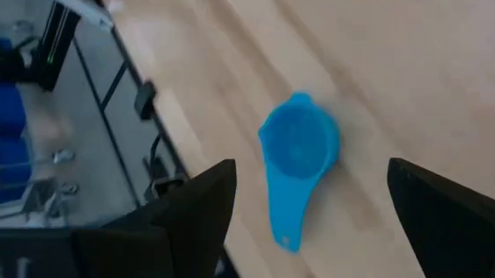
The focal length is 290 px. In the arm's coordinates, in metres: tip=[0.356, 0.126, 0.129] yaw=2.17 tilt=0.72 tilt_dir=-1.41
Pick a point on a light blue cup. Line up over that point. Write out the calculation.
Light blue cup: pixel (298, 133)
Where the gripper would land: (406, 136)
Error right in the image ~ -0.083 m
Error up in the image ~ -0.001 m
Image right, in the arm's axes = (cos(yaw), sin(yaw)) = (cos(2.17), sin(2.17)) = (-0.564, 0.826)
Image up, in the arm's axes = (-sin(yaw), cos(yaw)) = (-0.826, -0.564)
Move = error right * image right + error up * image up = -0.083 * (-0.564, 0.826) + (-0.001) * (-0.826, -0.564) = (0.048, -0.068) m
New position = tip + move = (0.356, 0.126) + (0.048, -0.068) = (0.404, 0.058) m
Length of the move = sqrt(0.048**2 + (-0.068)**2) = 0.083 m
Already lined up (within 0.02 m)? 0.083 >= 0.02, so no
